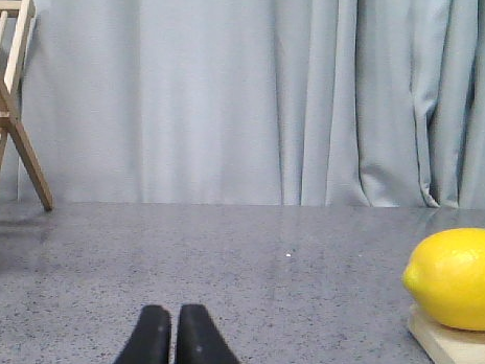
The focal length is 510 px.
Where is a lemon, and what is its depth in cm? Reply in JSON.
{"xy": [457, 273], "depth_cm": 31.4}
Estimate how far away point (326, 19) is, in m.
0.652
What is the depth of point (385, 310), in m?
0.408
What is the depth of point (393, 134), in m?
0.679
